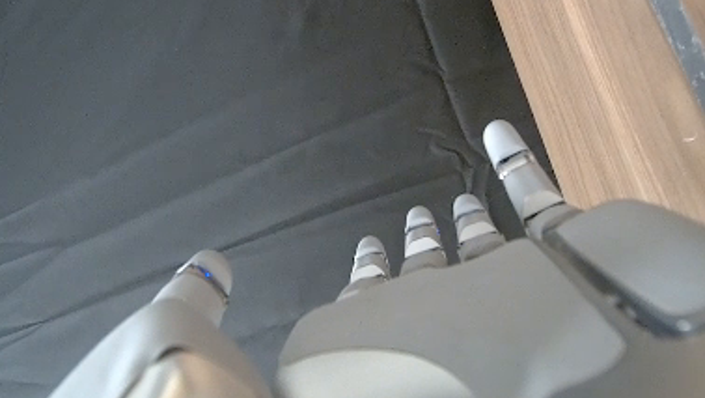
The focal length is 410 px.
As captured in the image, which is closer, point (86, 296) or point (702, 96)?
point (702, 96)

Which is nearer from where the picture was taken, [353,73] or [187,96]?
[353,73]

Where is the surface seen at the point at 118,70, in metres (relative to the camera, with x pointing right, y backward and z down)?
(-0.353, -0.620, -0.181)

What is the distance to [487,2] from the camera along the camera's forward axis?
1.648 feet

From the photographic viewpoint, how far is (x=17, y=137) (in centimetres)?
65.0

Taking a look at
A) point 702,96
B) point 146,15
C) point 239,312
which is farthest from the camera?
point 146,15

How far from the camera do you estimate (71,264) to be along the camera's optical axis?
0.579 metres

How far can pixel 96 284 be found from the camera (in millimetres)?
564

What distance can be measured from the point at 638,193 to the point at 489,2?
310mm

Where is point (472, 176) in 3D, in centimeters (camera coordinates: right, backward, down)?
(14.1, -48.2, -2.6)

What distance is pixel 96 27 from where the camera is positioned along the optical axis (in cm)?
64.9

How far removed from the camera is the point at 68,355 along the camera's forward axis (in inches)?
21.85

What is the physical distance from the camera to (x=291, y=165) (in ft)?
1.724

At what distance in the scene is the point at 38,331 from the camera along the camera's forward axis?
22.56 inches

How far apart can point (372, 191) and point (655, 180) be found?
0.960ft

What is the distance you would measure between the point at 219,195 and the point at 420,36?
0.320 meters

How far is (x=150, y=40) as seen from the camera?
2.013 feet

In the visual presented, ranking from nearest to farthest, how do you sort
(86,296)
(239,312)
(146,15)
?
1. (239,312)
2. (86,296)
3. (146,15)

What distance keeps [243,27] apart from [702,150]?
1.752 ft

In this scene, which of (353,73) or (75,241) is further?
(75,241)

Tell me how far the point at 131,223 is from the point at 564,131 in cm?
53.7

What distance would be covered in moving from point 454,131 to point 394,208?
0.362 feet

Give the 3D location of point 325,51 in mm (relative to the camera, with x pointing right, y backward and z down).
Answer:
(-36, -538, -181)
